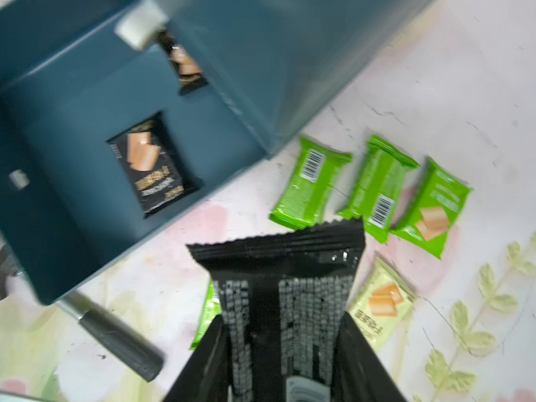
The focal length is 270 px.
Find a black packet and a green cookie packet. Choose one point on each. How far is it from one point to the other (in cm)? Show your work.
Black packet: pixel (161, 181), depth ≈ 23.2 cm
Green cookie packet: pixel (437, 204), depth ≈ 25.0 cm
Difference across the image ≈ 25.1 cm
Depth difference = 25.0 - 23.2 = 1.8 cm
Total distance = sqrt(difference across the image^2 + depth difference^2) = sqrt(25.1^2 + 1.8^2) = 25.2 cm
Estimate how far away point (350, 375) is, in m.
0.06
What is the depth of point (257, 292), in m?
0.08
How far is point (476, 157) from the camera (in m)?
0.27
